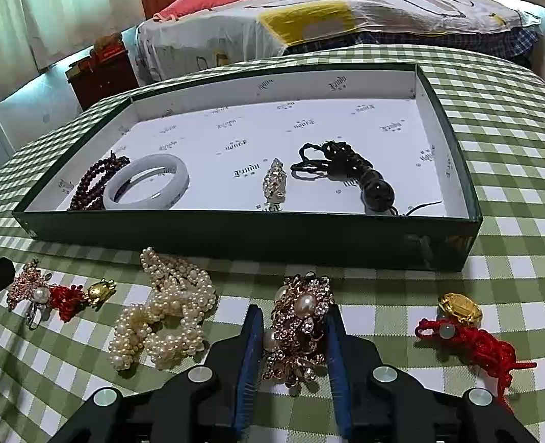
From this vantage point, how far off is pixel (68,387)?
Answer: 12.1 cm
From this vantage point, how far off is pixel (200,116)?
Answer: 31.6 cm
From this vantage point, how far off is pixel (510,70)?
Answer: 36.9 cm
From this vantage point, how far off is pixel (364,186)?
Answer: 16.8 cm
From this vantage point, how far off is pixel (334,111)?
Answer: 26.3 cm
From this vantage point, how far off is pixel (308,166)?
Answer: 20.8 cm
